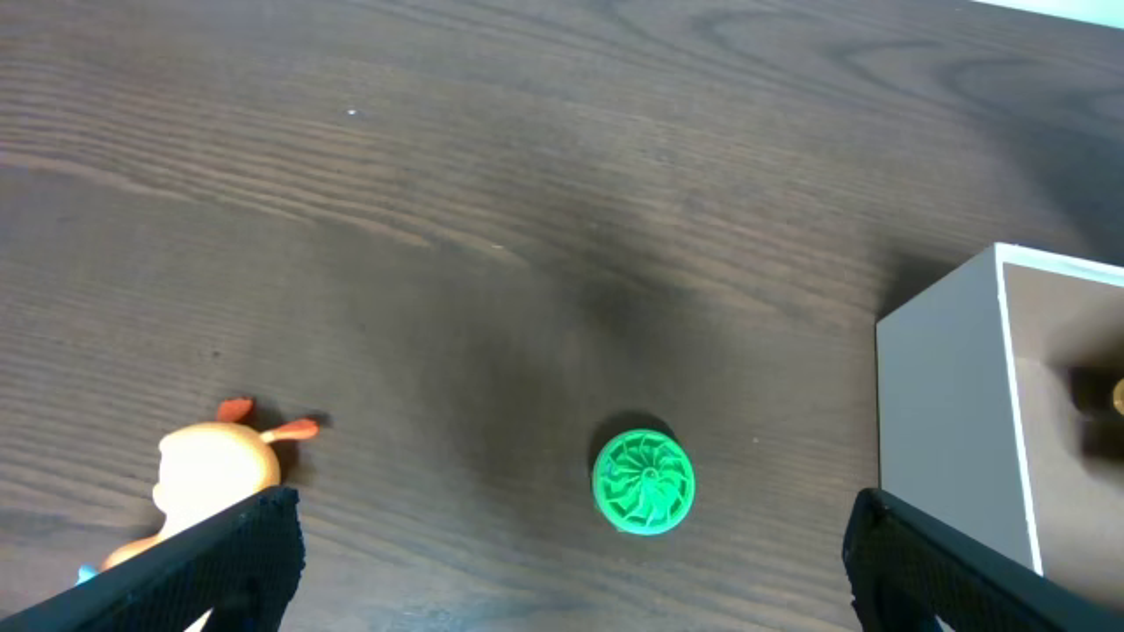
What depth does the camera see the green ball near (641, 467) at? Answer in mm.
287 millimetres
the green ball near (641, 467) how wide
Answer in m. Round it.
0.05 metres
